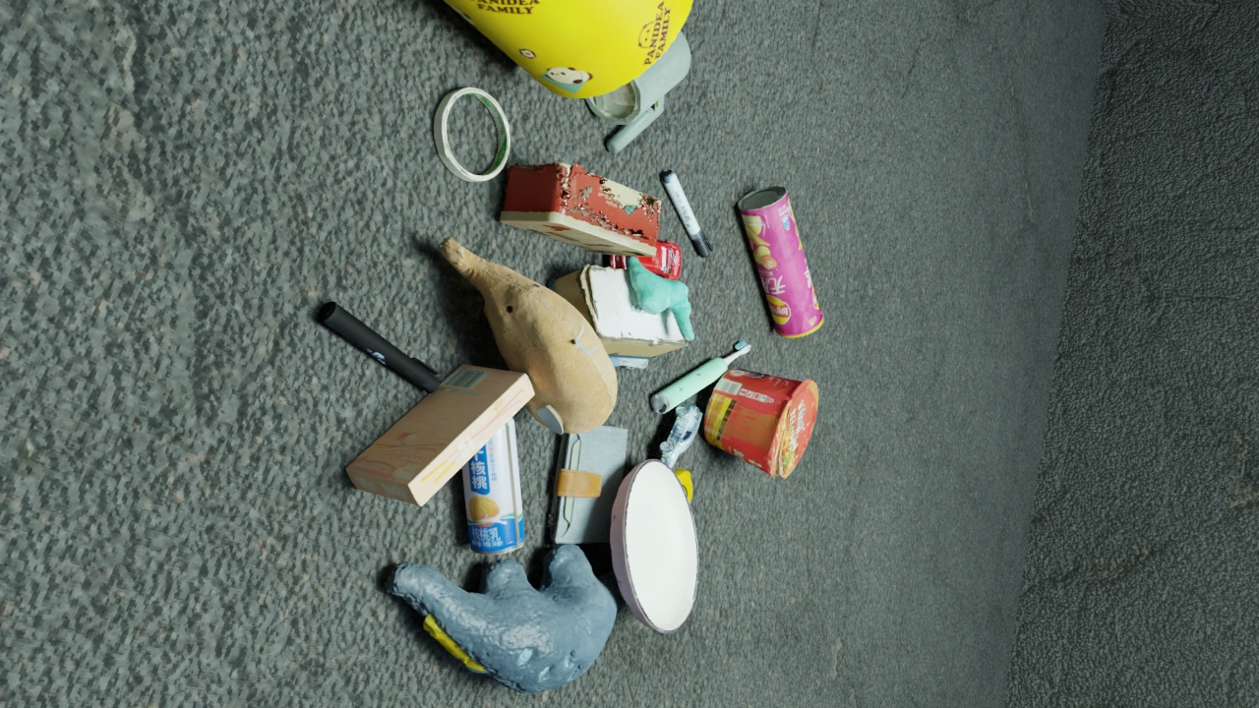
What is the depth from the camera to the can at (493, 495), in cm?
86.0
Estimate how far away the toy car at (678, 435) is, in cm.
111.1
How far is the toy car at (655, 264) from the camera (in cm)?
105.0
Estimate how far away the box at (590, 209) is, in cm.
92.2
